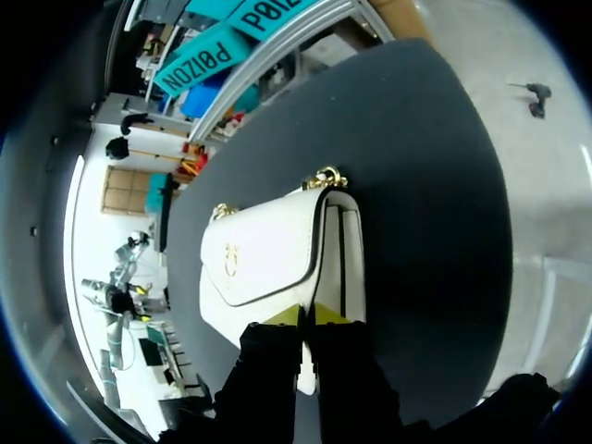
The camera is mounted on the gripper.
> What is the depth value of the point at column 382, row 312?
12.5 cm.
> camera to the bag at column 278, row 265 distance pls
12.4 cm.
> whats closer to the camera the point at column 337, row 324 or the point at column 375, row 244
The point at column 337, row 324.
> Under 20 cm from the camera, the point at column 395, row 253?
Yes.
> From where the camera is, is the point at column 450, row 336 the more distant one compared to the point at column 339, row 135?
No.
